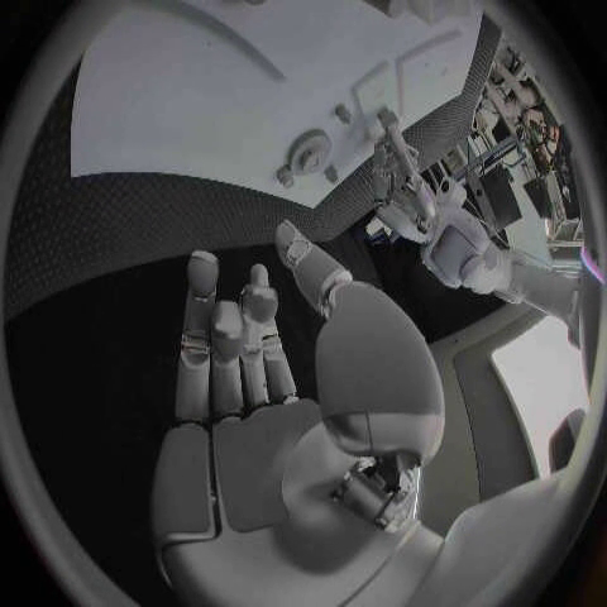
Find the depth of the point at (353, 132). Measure in mm. Roughly is fine.
Roughly 191 mm.
Find the depth of the point at (407, 142). Measure in mm. Roughly is fine.
Roughly 269 mm.
Find the depth of the point at (242, 147). Measure in mm. Roughly is fine.
Roughly 140 mm.
Find the depth of the point at (301, 199). Measure in mm. Roughly is fine.
Roughly 303 mm.
Find the depth of the point at (213, 147). Measure in mm. Roughly is fine.
Roughly 121 mm.
Find the depth of the point at (180, 230). Measure in mm. Roughly is fine.
Roughly 188 mm.
How far does the camera sit from the point at (172, 253)? Measure in mm. Roughly is fine.
Roughly 212 mm.
If you measured straight from the point at (353, 132) to the point at (242, 147) with a ruler, what would you get? Measure in mm. Roughly is fine.
Roughly 161 mm.
